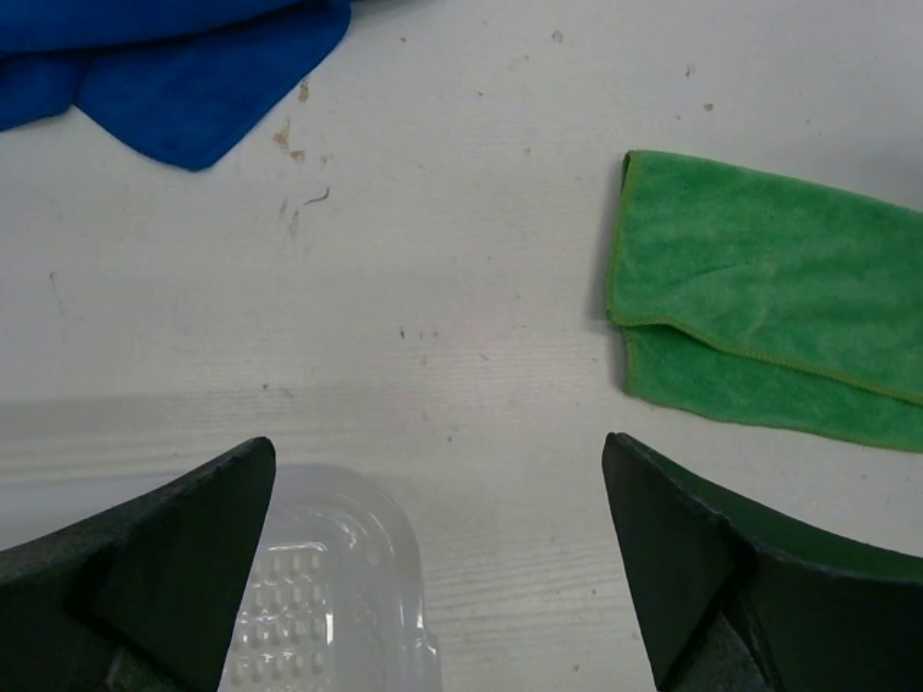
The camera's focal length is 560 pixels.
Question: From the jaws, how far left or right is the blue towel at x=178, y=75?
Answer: Something like 0.154 metres to the left.

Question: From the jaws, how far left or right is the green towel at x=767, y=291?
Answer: Something like 0.189 metres to the right.

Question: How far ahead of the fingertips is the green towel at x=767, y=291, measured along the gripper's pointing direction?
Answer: Still 0.170 metres.

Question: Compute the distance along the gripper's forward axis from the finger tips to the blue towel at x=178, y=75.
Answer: That'd be 0.242 metres.

